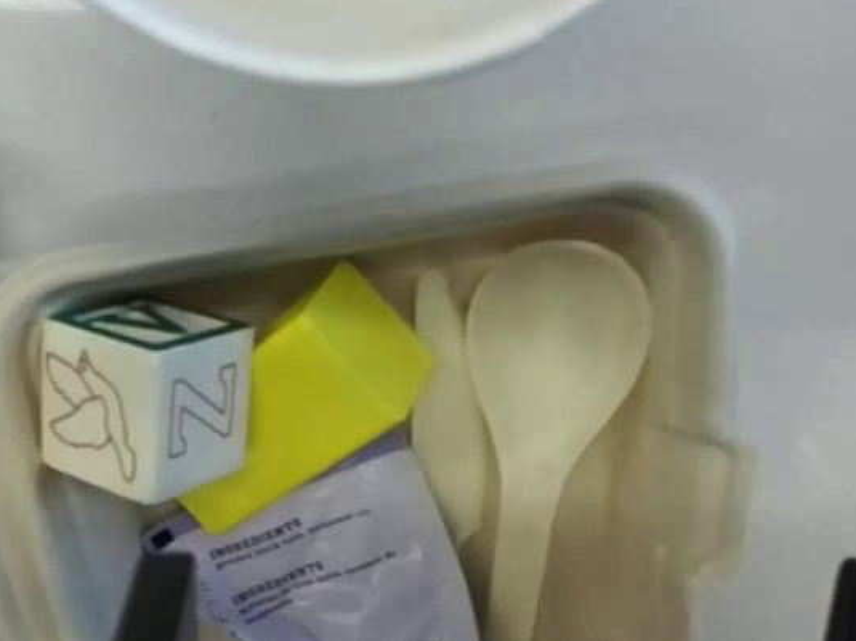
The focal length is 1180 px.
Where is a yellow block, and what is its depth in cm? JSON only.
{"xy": [324, 396], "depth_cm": 23.3}
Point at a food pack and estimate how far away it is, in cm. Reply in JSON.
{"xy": [613, 616], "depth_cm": 27.5}
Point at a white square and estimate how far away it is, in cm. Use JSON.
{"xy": [146, 406], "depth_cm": 21.6}
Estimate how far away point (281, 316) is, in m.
0.24
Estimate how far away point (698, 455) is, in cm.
24.7
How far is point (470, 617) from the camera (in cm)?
26.9
